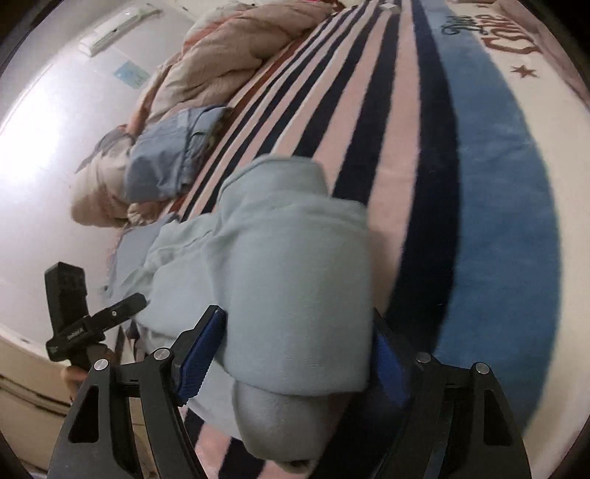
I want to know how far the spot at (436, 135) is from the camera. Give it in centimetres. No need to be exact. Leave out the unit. 12
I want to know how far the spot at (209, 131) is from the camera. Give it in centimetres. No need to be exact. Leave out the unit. 39
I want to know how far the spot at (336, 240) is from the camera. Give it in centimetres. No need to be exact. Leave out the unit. 10
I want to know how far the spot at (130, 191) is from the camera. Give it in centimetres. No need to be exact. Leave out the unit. 40
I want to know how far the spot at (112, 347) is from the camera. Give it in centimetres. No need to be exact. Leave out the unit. 171
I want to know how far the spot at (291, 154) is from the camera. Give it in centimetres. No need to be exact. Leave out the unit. 22
